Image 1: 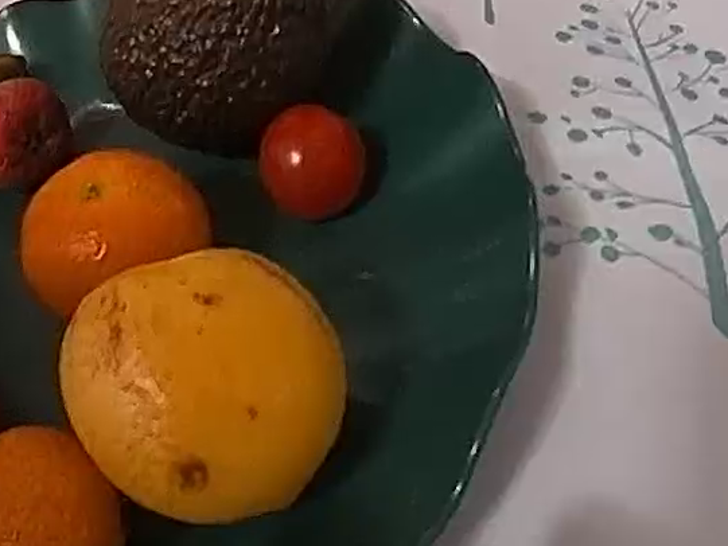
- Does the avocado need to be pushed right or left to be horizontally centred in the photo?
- right
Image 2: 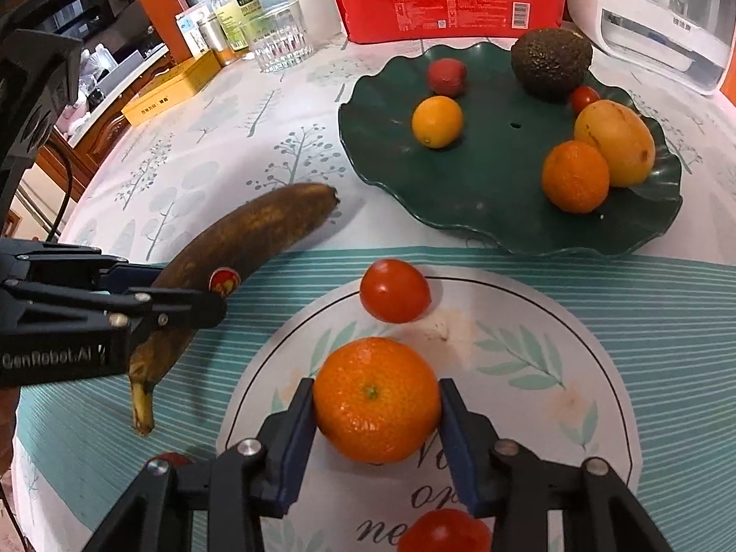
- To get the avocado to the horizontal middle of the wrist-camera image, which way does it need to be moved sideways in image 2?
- left
